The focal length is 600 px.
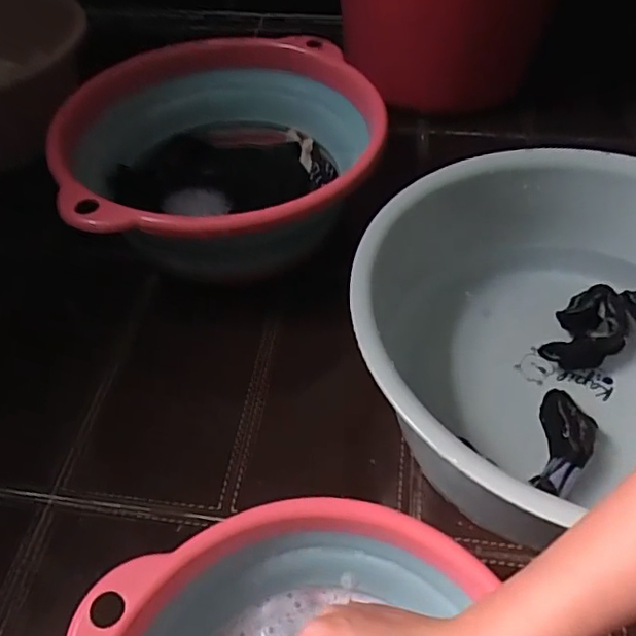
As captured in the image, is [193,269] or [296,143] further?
[296,143]

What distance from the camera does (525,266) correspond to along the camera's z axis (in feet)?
2.03

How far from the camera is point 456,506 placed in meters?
0.51

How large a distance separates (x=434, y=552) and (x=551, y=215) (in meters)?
0.37

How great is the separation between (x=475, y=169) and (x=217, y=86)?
37.4 centimetres

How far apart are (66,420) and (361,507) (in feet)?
1.70

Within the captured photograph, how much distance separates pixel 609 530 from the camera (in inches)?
11.06

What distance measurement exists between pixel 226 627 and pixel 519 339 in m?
0.36

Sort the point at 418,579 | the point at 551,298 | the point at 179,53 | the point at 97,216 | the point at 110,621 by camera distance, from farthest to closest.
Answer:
the point at 179,53, the point at 551,298, the point at 97,216, the point at 418,579, the point at 110,621

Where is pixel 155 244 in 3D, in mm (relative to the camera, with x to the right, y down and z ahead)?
(-164, -74, 605)

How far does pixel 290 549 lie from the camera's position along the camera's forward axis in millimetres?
413

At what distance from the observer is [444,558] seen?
38.0 cm

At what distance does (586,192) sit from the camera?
0.58 meters

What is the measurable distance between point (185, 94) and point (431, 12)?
0.40 meters

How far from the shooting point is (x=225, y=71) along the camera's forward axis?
76.0cm

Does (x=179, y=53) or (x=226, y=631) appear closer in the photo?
(x=226, y=631)

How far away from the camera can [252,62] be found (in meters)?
0.75

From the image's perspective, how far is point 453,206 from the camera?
0.57 m

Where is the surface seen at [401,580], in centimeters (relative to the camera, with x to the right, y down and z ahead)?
(5.6, 17.7, 40.2)

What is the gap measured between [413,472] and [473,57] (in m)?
0.79

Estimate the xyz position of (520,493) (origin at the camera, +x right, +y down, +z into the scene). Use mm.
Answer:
(119, 104, 354)

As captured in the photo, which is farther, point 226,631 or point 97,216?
point 97,216

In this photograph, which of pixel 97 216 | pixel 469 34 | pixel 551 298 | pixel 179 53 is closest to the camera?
pixel 97 216
